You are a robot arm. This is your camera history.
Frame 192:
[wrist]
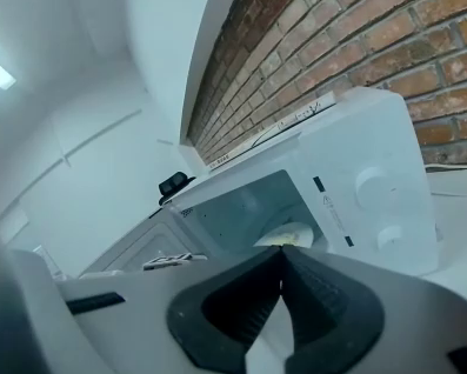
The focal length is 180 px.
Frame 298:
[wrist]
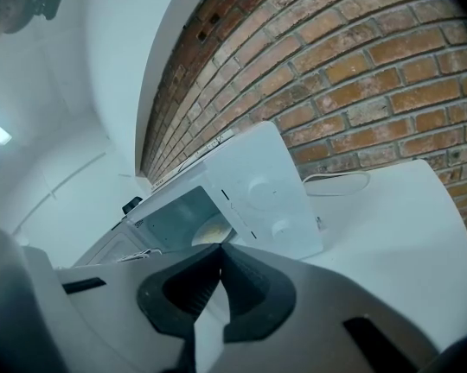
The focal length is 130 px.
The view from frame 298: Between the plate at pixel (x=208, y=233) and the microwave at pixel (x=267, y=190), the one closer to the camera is the microwave.
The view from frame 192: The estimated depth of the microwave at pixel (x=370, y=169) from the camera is 4.8 in.
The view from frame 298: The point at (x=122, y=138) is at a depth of 42.7 in.
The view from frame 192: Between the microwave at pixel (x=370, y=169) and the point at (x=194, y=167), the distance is 98.0 in.
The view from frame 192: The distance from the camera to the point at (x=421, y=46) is 5.5 in.
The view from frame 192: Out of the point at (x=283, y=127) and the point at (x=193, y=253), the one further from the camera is the point at (x=193, y=253).
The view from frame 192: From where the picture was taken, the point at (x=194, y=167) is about 98.9 in away.
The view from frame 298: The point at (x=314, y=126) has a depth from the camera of 12.6 in.
